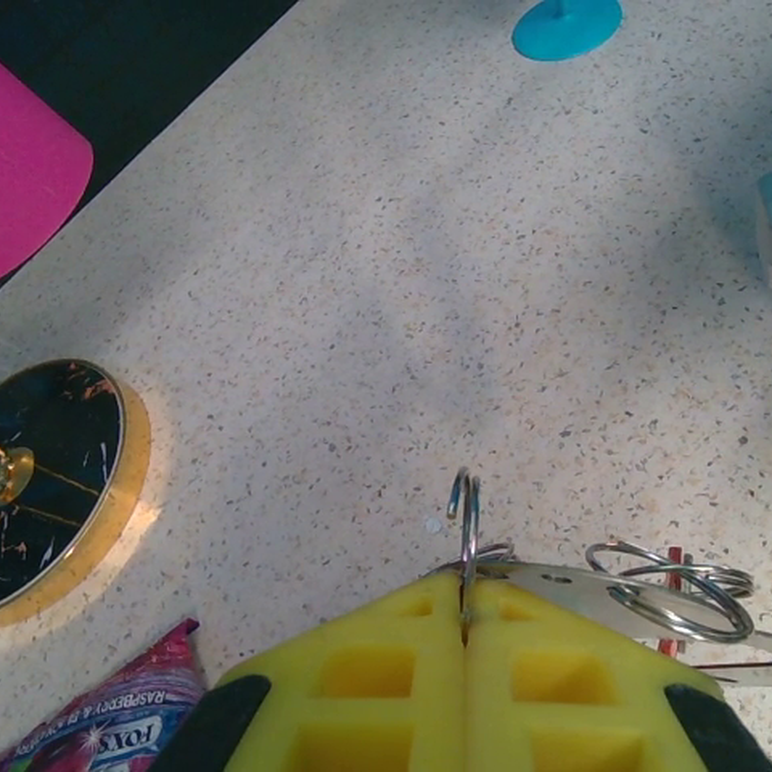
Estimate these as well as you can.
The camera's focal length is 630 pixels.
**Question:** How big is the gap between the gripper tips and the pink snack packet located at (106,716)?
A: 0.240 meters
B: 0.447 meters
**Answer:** A: 0.240 meters

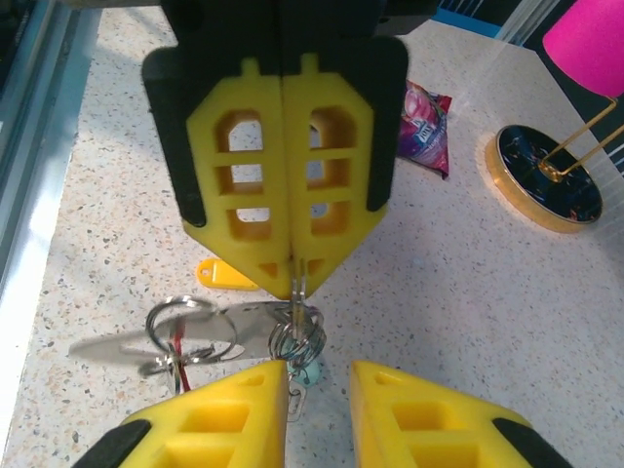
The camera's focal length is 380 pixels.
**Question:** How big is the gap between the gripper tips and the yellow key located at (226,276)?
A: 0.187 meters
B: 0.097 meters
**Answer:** A: 0.187 meters

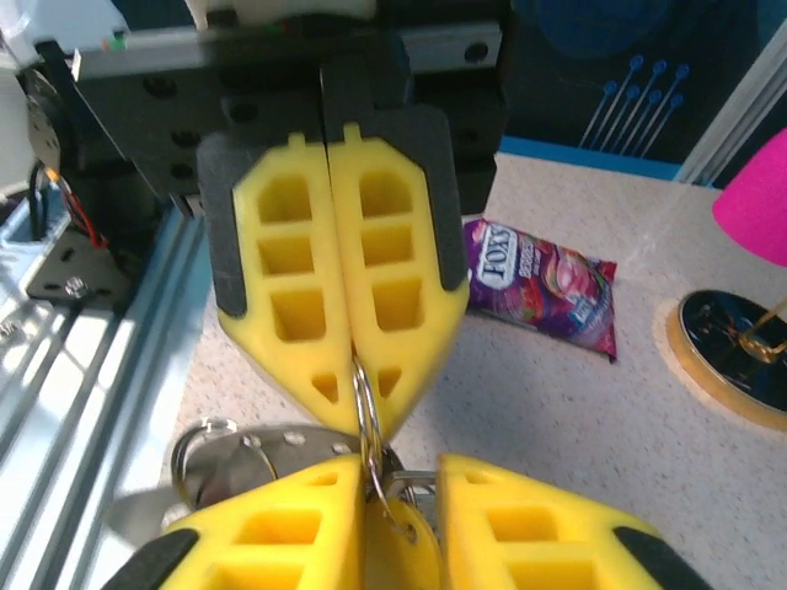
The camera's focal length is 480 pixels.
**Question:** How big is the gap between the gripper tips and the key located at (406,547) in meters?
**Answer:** 0.016 meters

